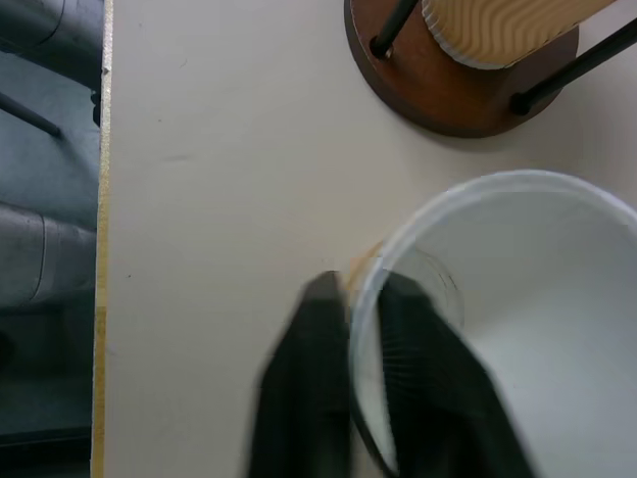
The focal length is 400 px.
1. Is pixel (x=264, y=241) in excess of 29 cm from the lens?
no
